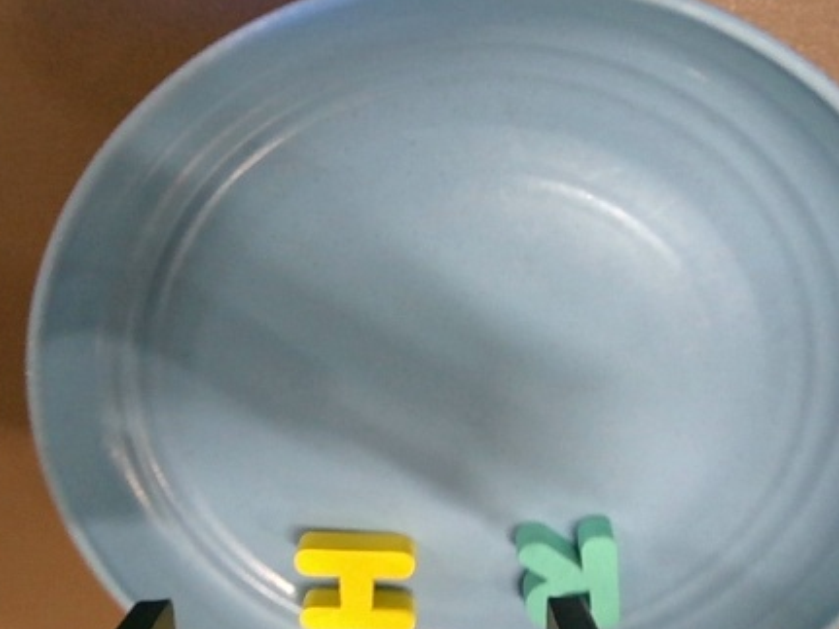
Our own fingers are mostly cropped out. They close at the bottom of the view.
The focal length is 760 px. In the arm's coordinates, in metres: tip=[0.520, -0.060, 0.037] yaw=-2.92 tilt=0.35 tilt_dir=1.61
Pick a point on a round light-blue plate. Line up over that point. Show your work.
Round light-blue plate: pixel (797, 166)
Where the gripper would land: (375, 520)
Gap right in the picture ≈ 0.082 m
Gap up in the picture ≈ 0.093 m
Picture right, in the arm's axes = (cos(yaw), sin(yaw)) = (cos(-2.92), sin(-2.92)) = (-0.976, -0.220)
Picture up, in the arm's axes = (-sin(yaw), cos(yaw)) = (0.220, -0.976)
Move = gap right × picture right + gap up × picture up = 0.082 × (-0.976, -0.220) + 0.093 × (0.220, -0.976) = (-0.060, -0.109) m
Target = tip + move = (0.520, -0.060) + (-0.060, -0.109) = (0.460, -0.169) m
Distance to move = √((-0.060)² + (-0.109)²) = 0.124 m
Lined up already (within 0.02 m)? 0.124 ≥ 0.02, so no
